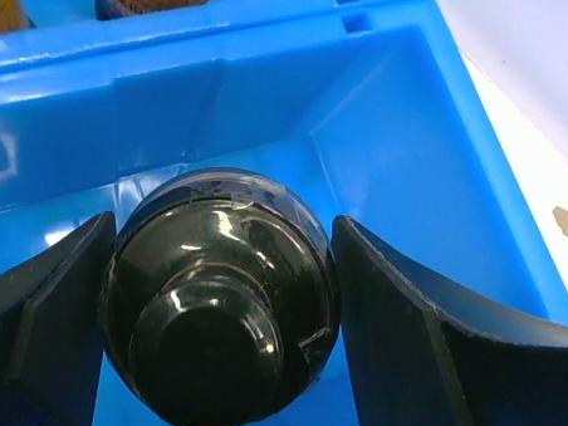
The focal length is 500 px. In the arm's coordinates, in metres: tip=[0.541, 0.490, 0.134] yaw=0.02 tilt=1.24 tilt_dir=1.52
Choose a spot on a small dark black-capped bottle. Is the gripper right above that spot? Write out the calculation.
Small dark black-capped bottle: at (220, 293)
Going straight down, the gripper lands at: (225, 227)
Gap right in the picture ~ -0.011 m
Gap up in the picture ~ -0.025 m
Picture right, in the arm's axes = (cos(yaw), sin(yaw)) = (cos(0.02), sin(0.02)) = (1.000, 0.020)
Picture up, in the arm's axes = (-sin(yaw), cos(yaw)) = (-0.020, 1.000)
Move = gap right * picture right + gap up * picture up = -0.011 * (1.000, 0.020) + (-0.025) * (-0.020, 1.000) = (-0.010, -0.025) m
Target = tip + move = (0.541, 0.490) + (-0.010, -0.025) = (0.531, 0.465) m
Distance to move = sqrt((-0.010)**2 + (-0.025)**2) = 0.027 m
Lined up (within 0.02 m)? 0.027 >= 0.02, so no
